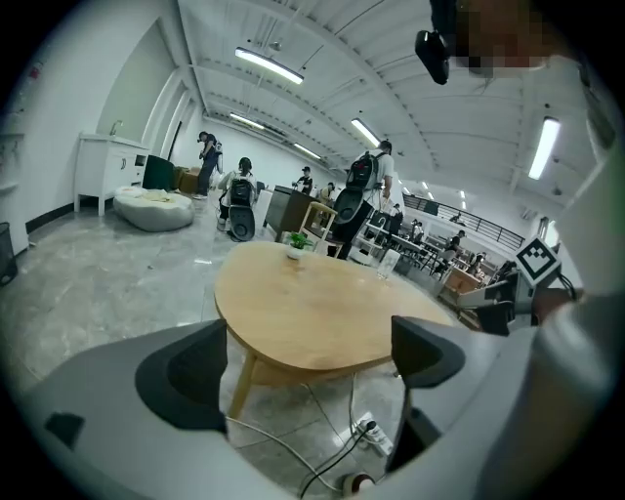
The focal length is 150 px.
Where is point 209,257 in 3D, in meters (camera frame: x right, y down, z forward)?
(-0.836, 0.066, 1.074)

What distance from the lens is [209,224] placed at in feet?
5.526

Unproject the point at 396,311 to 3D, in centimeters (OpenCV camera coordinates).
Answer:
(28.4, 20.5, 42.9)

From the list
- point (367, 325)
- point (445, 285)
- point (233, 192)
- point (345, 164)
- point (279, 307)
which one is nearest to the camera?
point (279, 307)

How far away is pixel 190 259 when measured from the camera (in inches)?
37.01

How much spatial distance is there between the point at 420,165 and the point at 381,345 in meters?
4.681

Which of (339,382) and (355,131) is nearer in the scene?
(339,382)

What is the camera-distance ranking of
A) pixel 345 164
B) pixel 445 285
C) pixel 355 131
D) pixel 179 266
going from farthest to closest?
pixel 345 164
pixel 355 131
pixel 445 285
pixel 179 266

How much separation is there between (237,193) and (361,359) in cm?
192.8

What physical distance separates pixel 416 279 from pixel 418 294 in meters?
3.184

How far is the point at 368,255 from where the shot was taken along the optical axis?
2714mm

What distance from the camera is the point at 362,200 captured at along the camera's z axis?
4.927 ft

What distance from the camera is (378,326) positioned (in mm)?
319

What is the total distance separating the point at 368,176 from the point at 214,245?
1.738 m

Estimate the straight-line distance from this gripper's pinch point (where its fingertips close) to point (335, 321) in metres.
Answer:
0.209

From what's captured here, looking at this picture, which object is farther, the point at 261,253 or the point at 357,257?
the point at 357,257

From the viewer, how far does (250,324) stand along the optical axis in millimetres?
205

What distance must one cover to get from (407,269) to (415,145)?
2.947 m

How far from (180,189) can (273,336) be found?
4.309 meters

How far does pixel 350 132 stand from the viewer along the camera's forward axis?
10.762 ft

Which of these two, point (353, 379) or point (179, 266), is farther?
point (179, 266)

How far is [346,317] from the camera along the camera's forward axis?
1.027 feet

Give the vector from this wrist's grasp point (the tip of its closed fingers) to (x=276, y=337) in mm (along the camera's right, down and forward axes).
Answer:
(-61, 82, 95)

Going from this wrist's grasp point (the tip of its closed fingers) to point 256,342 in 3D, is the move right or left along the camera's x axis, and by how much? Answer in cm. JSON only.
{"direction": "left", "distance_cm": 8.5}

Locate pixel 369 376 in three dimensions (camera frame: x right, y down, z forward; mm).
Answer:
(311, 680, 612)

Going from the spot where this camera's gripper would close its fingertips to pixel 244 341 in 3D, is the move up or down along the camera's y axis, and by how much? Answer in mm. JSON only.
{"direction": "down", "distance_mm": 74}

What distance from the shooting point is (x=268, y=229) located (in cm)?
245.8
